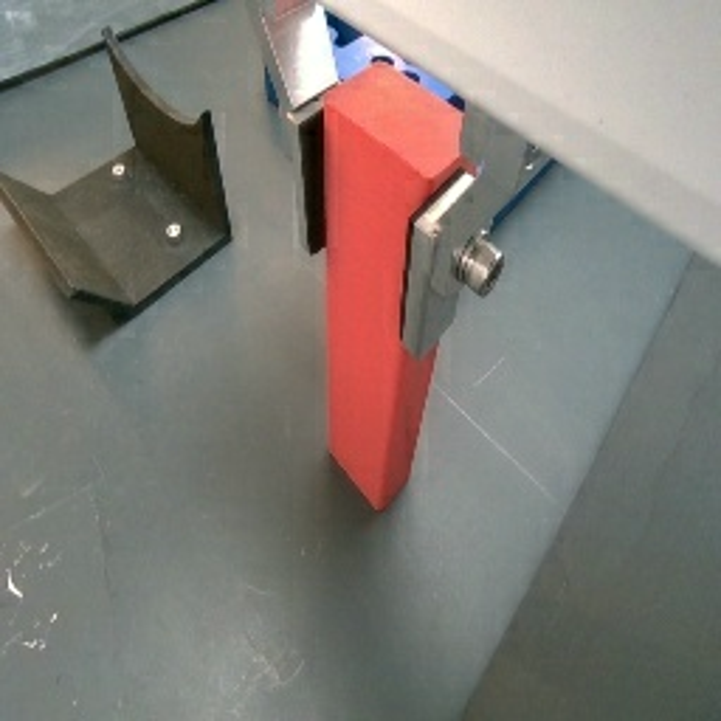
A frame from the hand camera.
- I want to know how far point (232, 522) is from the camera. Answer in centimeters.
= 22.1
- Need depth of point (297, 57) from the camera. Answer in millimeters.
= 125
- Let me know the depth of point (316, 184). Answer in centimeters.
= 14.2
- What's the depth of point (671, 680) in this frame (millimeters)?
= 143
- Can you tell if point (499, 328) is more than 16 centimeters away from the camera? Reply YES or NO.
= YES
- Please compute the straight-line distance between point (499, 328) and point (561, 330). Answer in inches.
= 1.6
